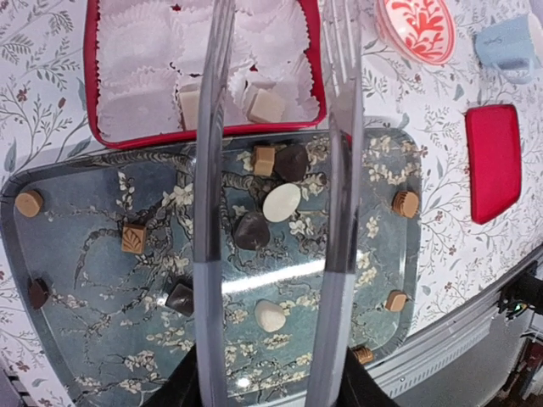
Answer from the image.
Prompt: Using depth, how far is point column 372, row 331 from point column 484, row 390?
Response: 68.9 cm

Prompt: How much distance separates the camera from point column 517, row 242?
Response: 45.5 cm

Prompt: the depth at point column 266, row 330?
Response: 27.2 cm

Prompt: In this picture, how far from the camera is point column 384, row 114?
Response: 30.1 cm

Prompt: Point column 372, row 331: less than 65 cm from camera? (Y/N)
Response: Y

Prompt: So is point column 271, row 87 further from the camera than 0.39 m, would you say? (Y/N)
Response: N

